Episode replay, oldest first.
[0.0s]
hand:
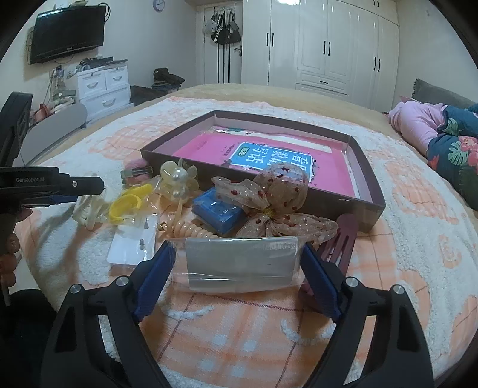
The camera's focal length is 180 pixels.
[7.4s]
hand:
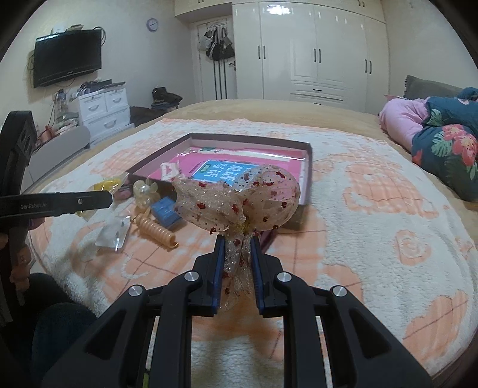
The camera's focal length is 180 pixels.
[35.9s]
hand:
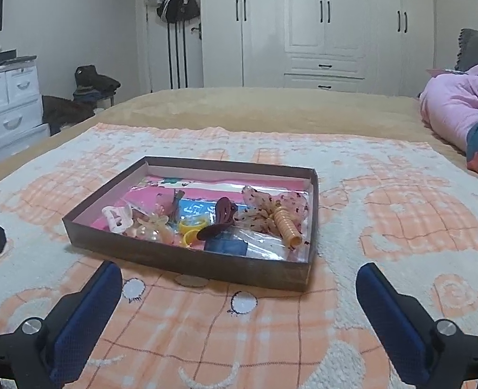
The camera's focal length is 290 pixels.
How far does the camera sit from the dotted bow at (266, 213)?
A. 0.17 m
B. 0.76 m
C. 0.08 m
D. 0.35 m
D
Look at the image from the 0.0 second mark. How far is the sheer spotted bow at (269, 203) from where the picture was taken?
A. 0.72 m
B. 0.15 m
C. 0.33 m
B
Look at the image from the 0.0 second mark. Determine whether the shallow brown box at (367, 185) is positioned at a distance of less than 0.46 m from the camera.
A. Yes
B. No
A
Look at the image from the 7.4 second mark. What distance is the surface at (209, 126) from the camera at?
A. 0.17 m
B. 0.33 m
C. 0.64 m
C
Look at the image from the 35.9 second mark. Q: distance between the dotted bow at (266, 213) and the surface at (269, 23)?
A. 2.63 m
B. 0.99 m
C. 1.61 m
A
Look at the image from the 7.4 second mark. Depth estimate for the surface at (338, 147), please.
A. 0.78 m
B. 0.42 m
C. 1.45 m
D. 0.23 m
B
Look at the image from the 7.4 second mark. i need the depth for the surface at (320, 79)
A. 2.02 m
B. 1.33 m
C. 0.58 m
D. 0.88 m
A
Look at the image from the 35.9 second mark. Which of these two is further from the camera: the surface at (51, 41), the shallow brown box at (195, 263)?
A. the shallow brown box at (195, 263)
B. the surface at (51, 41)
B
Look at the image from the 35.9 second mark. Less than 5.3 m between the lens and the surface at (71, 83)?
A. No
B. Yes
B
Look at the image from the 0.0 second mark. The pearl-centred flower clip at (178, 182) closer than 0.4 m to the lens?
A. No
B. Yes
B
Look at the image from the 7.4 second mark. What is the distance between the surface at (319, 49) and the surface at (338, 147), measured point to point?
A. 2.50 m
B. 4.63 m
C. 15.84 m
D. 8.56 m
A
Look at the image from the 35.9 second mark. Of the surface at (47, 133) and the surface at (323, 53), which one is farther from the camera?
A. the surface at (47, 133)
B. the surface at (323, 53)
B
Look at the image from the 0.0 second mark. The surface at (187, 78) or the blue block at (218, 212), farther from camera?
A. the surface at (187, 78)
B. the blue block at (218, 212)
A
